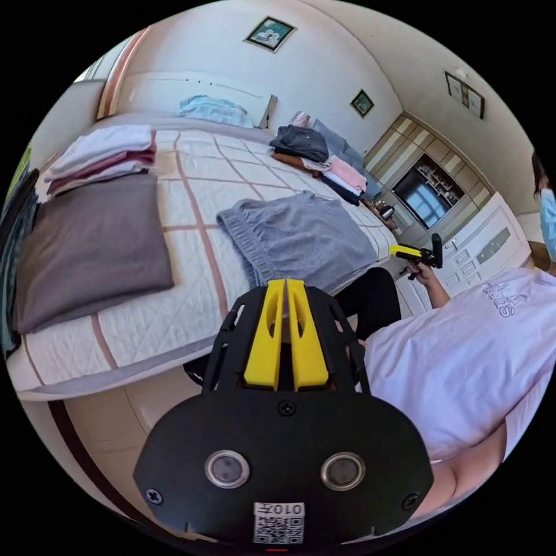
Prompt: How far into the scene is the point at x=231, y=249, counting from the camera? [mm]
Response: 318 millimeters.

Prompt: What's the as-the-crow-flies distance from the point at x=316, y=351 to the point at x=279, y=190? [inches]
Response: 25.2 inches.

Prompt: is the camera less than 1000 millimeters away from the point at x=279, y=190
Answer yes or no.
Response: Yes.

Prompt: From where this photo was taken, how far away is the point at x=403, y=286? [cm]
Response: 231.8 centimeters.

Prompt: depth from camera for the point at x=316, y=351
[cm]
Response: 7.3 centimeters.

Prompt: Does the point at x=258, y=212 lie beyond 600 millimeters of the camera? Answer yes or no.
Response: No.

